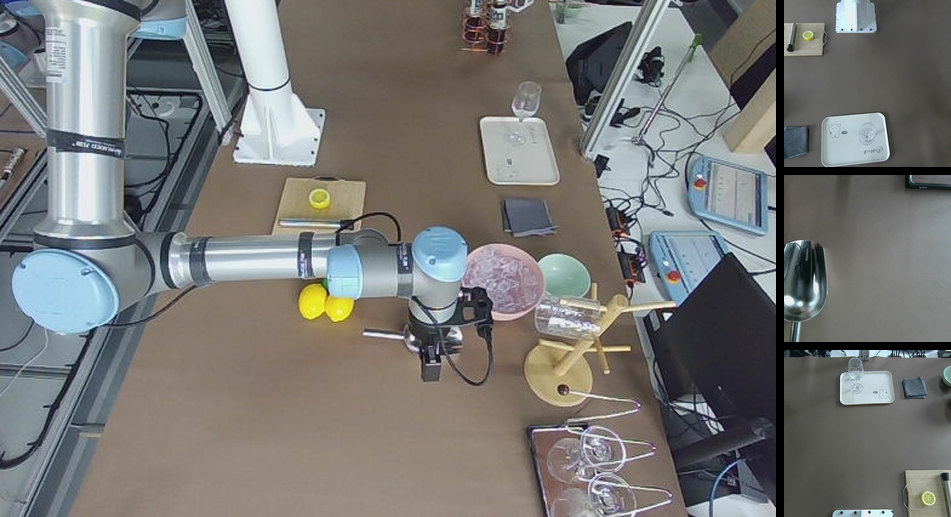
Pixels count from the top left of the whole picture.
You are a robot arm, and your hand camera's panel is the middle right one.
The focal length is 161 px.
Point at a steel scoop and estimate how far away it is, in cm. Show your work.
Pixel: (798, 286)
Opposite edges: (789, 321), (813, 242)
Size in the image = √((813 - 789)² + (321 - 242)²) = 83 px
True size ≈ 14.8 cm
Depth = focal length · true size / size in the image = 161 · 14.8 / 83 = 28.7 cm
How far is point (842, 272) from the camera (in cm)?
32.5
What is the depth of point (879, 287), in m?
0.332
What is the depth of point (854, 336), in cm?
32.9
